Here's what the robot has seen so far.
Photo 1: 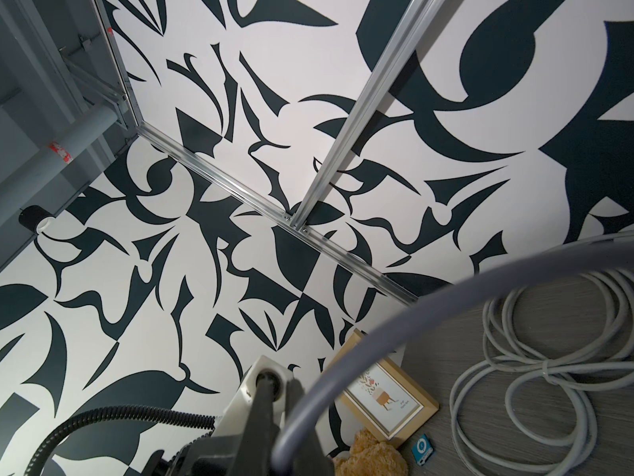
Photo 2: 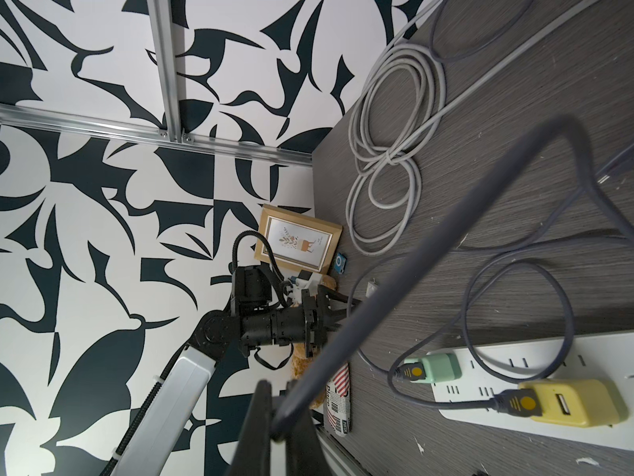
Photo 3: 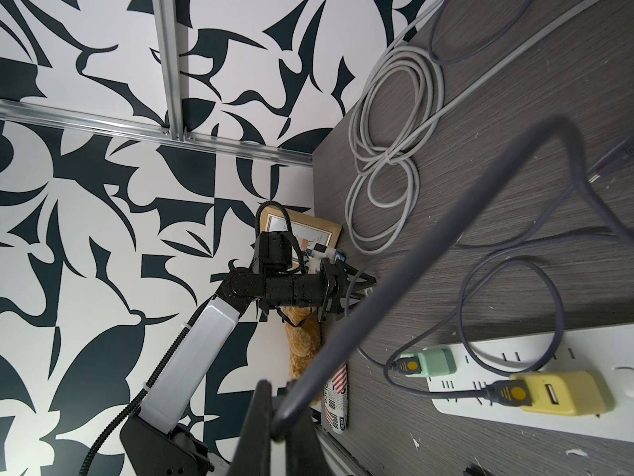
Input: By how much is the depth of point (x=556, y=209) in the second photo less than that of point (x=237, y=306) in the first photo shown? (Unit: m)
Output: 0.384 m
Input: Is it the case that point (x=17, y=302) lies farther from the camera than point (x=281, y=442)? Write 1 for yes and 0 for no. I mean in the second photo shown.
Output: 1
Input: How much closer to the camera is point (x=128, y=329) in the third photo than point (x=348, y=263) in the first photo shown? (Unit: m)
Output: 0.222 m
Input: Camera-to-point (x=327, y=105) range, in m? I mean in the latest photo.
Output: 0.659 m
